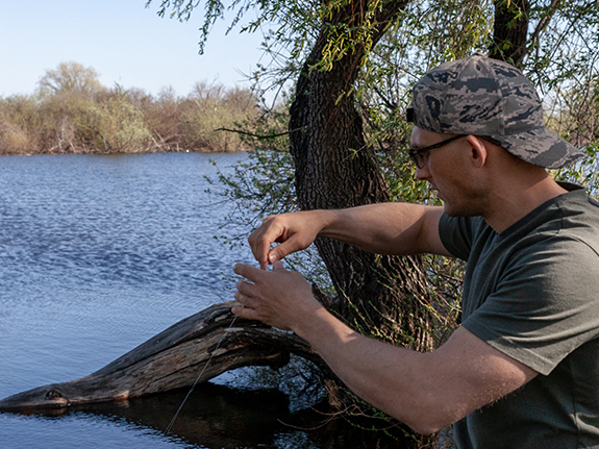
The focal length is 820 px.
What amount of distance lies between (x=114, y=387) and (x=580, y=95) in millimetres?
4720

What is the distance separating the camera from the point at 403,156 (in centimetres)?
656

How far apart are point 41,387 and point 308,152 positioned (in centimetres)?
336

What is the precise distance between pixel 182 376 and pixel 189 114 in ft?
147

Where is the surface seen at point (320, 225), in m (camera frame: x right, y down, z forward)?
(0.07, 0.00, 2.73)

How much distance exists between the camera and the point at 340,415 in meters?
7.26

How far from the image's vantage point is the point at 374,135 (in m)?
6.44

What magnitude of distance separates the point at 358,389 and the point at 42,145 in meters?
55.0

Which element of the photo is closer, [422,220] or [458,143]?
[458,143]

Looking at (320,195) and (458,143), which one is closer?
(458,143)

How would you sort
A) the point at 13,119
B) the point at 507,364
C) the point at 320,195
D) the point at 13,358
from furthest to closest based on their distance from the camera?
the point at 13,119 → the point at 13,358 → the point at 320,195 → the point at 507,364

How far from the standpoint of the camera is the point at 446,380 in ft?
5.72

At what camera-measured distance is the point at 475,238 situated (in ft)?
7.47

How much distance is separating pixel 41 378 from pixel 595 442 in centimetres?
720

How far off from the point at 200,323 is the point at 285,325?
5.27 m

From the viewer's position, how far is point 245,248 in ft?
45.5

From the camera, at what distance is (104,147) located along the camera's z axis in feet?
176

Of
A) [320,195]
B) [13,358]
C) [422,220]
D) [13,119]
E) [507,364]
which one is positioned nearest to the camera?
[507,364]

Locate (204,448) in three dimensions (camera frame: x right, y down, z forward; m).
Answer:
(-0.78, 1.84, 6.72)

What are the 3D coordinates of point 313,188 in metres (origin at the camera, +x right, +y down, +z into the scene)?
(0.11, -0.30, 6.72)

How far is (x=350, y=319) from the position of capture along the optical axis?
701 centimetres

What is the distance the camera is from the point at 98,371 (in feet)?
25.1

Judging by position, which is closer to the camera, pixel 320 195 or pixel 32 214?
pixel 320 195
